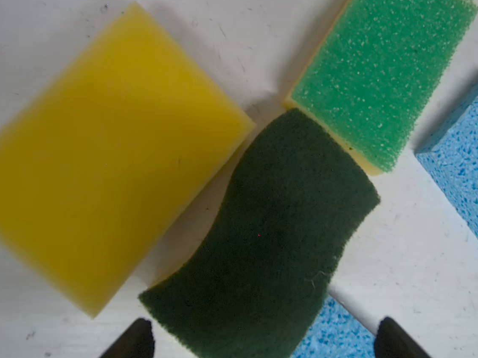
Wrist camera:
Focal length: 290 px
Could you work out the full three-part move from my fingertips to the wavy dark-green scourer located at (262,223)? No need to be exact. 1 mm right; 7 mm up; 46 mm forward
